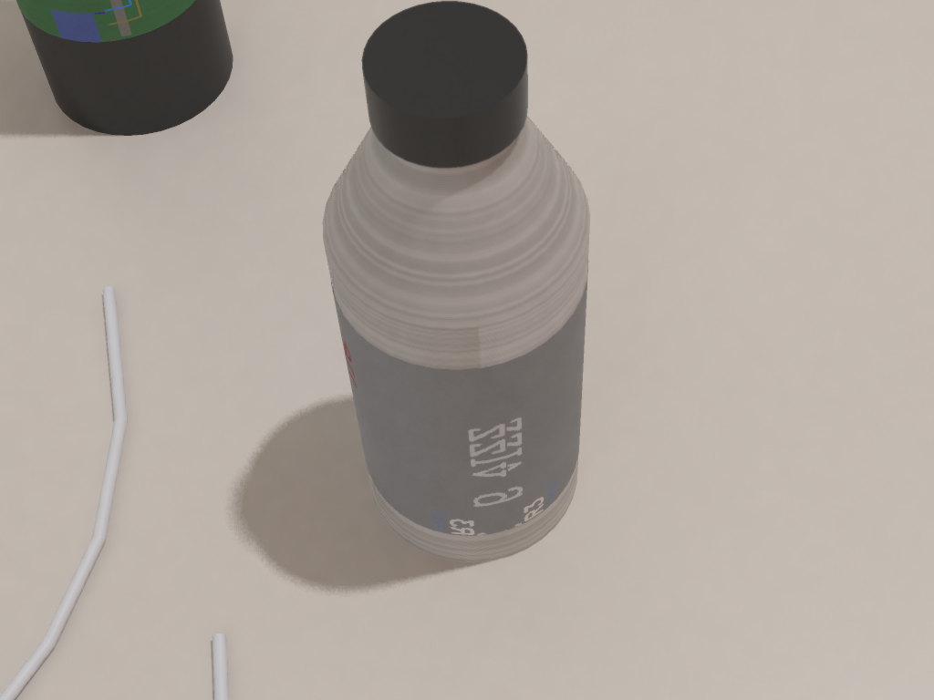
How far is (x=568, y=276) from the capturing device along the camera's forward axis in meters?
0.285

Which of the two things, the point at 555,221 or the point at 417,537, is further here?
the point at 417,537

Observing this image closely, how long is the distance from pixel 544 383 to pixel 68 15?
0.652ft

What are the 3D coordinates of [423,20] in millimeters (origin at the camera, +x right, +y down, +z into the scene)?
(-8, -61, 263)

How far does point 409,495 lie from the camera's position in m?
0.343

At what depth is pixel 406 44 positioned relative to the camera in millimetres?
260

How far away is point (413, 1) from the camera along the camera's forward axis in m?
0.484

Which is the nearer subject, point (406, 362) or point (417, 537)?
point (406, 362)

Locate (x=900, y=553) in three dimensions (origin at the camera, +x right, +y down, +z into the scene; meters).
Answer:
(0.110, 0.052, 0.361)

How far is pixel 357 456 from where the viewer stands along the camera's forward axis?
384mm

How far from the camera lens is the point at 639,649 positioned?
349mm

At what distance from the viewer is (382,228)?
0.900 ft

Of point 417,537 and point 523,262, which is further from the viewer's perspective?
point 417,537

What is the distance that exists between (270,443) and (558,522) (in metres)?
0.081

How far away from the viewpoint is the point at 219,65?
456 millimetres

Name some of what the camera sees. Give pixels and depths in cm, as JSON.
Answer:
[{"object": "bottle", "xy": [461, 288], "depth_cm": 27.5}]

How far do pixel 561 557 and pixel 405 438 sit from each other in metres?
0.067

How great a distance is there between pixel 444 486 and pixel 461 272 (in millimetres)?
75
